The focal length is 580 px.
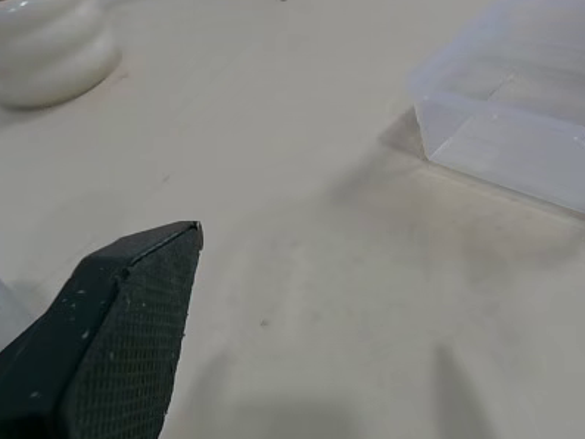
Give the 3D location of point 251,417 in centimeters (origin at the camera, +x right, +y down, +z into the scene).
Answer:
(-1.5, 7.2, 21.4)

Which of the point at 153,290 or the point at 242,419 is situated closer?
the point at 153,290

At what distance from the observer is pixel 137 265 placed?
0.079 metres

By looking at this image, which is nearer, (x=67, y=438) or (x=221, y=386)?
(x=67, y=438)

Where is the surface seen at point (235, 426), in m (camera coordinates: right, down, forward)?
(-0.020, 0.075, 0.214)

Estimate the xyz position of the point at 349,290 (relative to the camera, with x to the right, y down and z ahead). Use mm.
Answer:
(25, 30, 246)

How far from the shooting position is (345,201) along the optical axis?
0.958ft

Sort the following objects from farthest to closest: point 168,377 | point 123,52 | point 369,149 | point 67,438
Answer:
point 123,52 > point 369,149 > point 168,377 > point 67,438

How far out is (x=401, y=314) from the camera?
0.228m

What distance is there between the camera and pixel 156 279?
0.277ft

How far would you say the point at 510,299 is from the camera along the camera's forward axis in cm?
21.6

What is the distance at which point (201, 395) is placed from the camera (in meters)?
0.230

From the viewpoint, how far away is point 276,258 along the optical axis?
0.906 feet

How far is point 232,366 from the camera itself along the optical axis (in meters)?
0.236

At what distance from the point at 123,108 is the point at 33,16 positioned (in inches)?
3.30

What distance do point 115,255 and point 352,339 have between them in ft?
0.521

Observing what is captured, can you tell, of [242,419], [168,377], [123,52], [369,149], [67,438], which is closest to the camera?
[67,438]

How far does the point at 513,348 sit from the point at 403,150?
137 millimetres

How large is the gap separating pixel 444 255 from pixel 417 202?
0.126 feet

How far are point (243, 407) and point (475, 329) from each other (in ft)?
0.297

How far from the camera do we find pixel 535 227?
23.8 centimetres

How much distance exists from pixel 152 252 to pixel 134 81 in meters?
0.424

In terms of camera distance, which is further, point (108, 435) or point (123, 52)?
point (123, 52)
